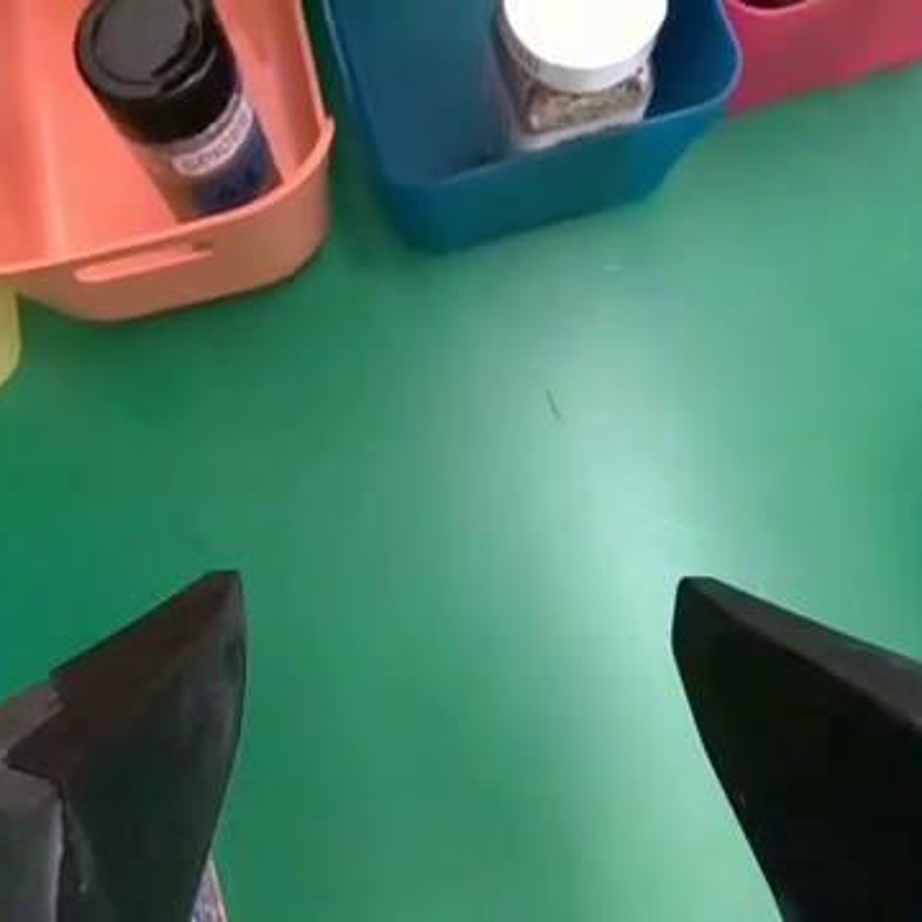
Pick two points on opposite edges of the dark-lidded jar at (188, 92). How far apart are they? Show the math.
True span ≈ 4.0 cm
Opposite edges: (116, 125), (238, 71)
Apparent span = √((238 - 116)² + (125 - 71)²) = 133 px
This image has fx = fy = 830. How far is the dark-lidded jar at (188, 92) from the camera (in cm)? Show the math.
Depth = focal length × true span / apparent span = 830 × 4.0 / 133 = 25.0 cm
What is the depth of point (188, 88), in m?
0.239
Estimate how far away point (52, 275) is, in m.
0.274
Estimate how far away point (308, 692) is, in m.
0.305
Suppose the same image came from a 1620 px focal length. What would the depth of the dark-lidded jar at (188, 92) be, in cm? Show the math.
Depth = focal length × true span / apparent span = 1620 × 4.0 / 133 = 48.7 cm
